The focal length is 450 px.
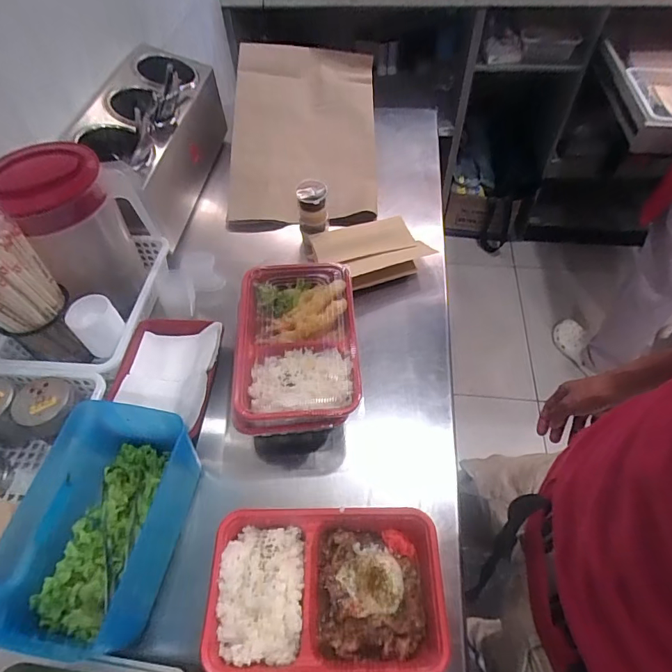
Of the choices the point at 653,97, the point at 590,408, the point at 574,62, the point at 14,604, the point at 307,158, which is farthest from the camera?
the point at 574,62

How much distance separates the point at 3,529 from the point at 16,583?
0.057 m

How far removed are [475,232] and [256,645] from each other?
1.639 meters

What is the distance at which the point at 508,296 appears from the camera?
5.246 feet

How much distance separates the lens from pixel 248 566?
1.405 feet

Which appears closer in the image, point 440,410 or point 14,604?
point 14,604

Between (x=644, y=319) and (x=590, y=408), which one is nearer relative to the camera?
(x=590, y=408)

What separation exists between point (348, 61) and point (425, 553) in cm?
88.6

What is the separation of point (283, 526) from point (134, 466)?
0.195 m

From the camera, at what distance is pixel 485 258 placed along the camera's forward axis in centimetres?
173.4

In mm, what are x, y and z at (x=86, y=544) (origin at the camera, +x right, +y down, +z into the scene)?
(-259, 216, 467)

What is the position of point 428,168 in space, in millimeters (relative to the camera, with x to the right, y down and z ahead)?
(183, -330, 884)

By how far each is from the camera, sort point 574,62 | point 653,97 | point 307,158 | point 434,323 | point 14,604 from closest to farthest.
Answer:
1. point 14,604
2. point 434,323
3. point 307,158
4. point 653,97
5. point 574,62

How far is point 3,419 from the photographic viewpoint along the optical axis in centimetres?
50.8

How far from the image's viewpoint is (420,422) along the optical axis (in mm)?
566

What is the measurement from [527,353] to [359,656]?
1.247 metres

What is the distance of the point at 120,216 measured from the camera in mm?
615

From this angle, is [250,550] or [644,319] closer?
[250,550]

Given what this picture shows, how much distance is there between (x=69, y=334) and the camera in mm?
588

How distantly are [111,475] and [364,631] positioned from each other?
1.060 feet

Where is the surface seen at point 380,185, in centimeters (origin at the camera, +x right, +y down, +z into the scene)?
(8.1, -27.5, 82.0)

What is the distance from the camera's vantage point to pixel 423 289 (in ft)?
2.287

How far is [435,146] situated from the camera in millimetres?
929
